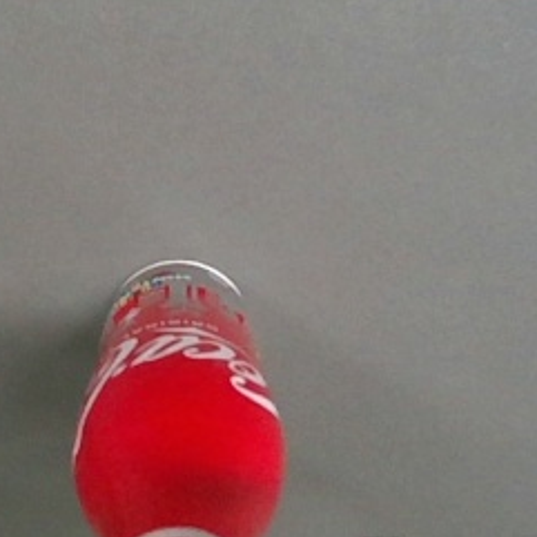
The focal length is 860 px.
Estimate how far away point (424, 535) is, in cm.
33.2
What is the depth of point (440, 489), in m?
0.327
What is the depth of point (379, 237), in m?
0.304
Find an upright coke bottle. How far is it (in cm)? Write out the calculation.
Location: (179, 482)
Opposite edges: (81, 501), (277, 501)
Span in the image = 277 − 81 = 196 px
Real span ≈ 4.5 cm
Distance = focal length × real span ÷ span in the image = 860 × 4.5 ÷ 196 = 19.7 cm
